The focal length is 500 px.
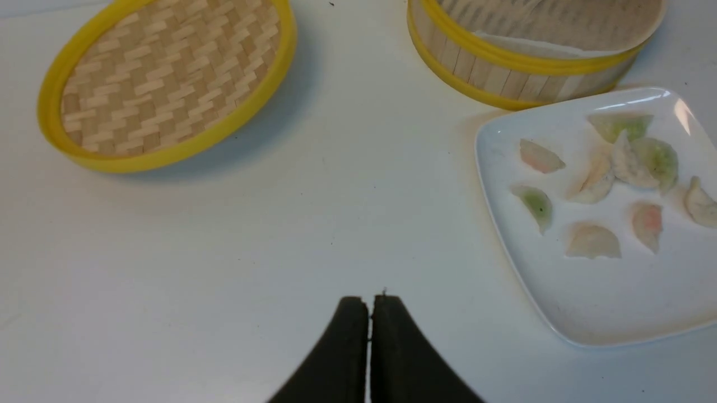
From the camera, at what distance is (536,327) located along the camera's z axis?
0.432 metres

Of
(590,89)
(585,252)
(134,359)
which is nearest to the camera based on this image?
(134,359)

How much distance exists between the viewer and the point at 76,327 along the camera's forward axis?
0.426m

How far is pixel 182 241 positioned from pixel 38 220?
136mm

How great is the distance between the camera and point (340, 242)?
0.464m

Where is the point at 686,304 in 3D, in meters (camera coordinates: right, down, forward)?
(0.283, 0.085, 0.443)

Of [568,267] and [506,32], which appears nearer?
[568,267]

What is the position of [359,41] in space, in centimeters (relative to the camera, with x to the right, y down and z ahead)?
(-0.2, -18.8, 57.2)

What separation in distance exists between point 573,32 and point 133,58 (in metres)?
0.464

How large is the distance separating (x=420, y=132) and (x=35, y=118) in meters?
0.393

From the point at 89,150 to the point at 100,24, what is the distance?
179 mm

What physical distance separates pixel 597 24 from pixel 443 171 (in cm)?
23.4

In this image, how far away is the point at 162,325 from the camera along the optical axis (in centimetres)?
42.8

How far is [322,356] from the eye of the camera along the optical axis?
8.7 cm

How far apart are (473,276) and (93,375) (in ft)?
1.072

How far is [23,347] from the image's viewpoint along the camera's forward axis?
41.8cm

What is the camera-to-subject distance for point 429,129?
0.521 m

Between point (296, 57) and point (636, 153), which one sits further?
point (296, 57)

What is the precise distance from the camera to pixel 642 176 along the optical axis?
48.1 centimetres

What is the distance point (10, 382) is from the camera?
1.331 feet

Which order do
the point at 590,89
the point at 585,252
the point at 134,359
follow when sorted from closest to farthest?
the point at 134,359, the point at 585,252, the point at 590,89

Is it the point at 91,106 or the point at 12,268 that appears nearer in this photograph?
the point at 12,268

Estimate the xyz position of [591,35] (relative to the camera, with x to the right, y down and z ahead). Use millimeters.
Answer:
(237, -177, 523)
